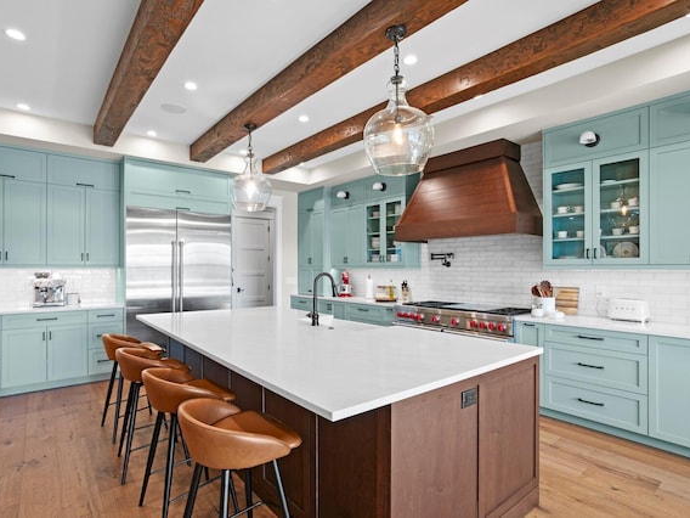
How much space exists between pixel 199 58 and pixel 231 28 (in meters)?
0.52

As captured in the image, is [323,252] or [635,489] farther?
[323,252]

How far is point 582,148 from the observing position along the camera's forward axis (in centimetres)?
362

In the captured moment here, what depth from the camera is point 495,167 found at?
411 cm

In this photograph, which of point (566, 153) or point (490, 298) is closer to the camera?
point (566, 153)

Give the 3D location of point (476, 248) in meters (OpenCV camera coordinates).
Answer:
(1.54, -0.12, 4.80)

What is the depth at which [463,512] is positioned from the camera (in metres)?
1.78

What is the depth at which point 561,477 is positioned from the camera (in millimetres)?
2593

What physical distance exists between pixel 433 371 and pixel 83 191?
488cm

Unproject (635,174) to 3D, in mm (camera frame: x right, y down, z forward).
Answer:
(2352, -683, 3326)

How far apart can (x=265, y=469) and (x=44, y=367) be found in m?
3.56

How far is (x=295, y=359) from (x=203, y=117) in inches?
125

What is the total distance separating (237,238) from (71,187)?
2532mm

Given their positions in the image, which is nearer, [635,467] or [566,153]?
[635,467]

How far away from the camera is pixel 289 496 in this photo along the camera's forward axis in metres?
2.10

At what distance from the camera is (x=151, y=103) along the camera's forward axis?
12.7 ft

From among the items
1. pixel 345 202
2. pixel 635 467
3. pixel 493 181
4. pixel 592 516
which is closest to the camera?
pixel 592 516

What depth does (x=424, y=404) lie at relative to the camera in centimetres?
163

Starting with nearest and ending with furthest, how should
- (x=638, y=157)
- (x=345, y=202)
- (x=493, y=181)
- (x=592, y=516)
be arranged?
(x=592, y=516), (x=638, y=157), (x=493, y=181), (x=345, y=202)

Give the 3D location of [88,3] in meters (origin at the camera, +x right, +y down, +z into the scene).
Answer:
(-1.50, -1.50, 2.39)

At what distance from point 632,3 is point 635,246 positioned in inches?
74.2

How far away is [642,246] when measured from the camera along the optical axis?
3.27 m

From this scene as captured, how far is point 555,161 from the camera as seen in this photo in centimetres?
380
